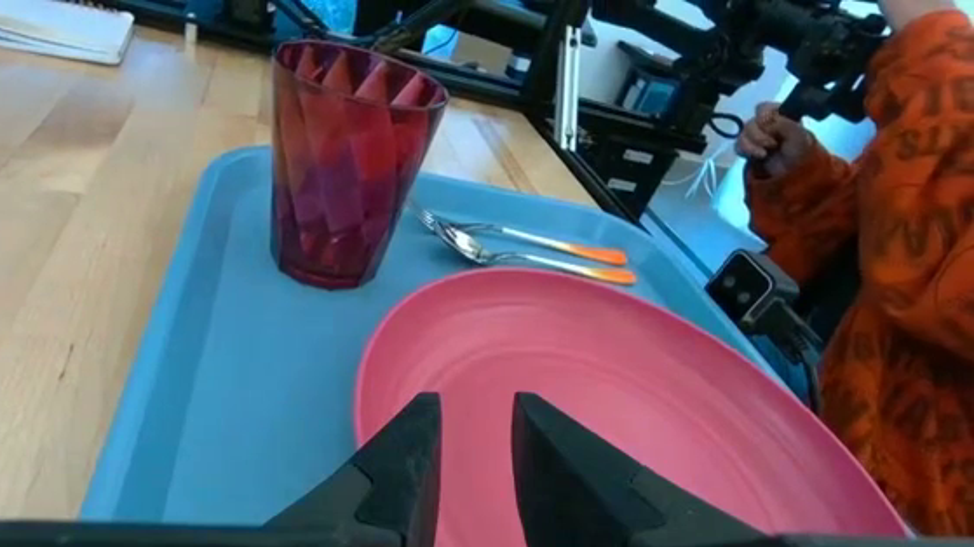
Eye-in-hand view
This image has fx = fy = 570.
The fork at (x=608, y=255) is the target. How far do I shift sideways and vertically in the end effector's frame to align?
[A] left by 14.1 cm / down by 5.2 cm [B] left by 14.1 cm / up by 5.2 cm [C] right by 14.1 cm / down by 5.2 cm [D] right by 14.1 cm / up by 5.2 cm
[C]
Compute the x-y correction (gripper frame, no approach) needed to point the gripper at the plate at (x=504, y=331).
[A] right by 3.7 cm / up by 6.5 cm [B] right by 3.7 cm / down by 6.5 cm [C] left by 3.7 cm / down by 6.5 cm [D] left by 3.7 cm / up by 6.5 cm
[B]
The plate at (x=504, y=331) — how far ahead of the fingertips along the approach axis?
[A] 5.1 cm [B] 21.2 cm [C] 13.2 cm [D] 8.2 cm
[B]
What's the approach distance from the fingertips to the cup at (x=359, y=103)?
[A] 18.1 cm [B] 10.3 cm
[A]
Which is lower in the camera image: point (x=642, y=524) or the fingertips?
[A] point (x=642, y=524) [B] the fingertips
[A]
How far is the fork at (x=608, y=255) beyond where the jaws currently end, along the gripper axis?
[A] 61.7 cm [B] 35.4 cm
[B]
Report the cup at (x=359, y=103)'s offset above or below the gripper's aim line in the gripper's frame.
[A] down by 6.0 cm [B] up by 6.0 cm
[B]
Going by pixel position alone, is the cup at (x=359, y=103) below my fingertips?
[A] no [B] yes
[A]
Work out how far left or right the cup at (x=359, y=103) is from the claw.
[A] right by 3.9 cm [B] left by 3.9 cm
[B]
